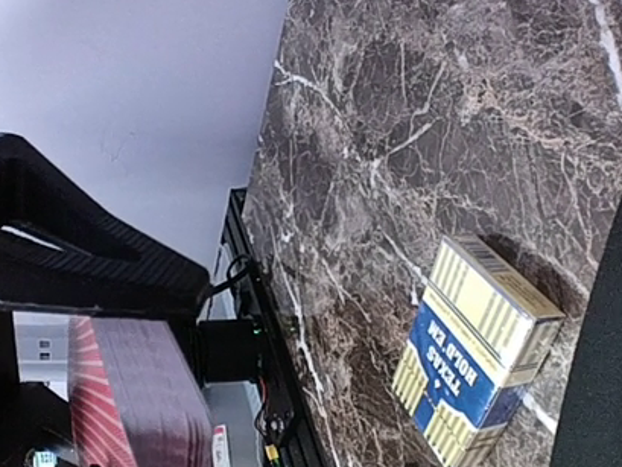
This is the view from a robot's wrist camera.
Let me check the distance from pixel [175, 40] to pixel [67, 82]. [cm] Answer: 12.3
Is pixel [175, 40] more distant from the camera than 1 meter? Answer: no
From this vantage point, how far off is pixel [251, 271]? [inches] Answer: 21.8
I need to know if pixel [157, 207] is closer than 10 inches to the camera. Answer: no
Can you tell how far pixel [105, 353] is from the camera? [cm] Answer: 8.6
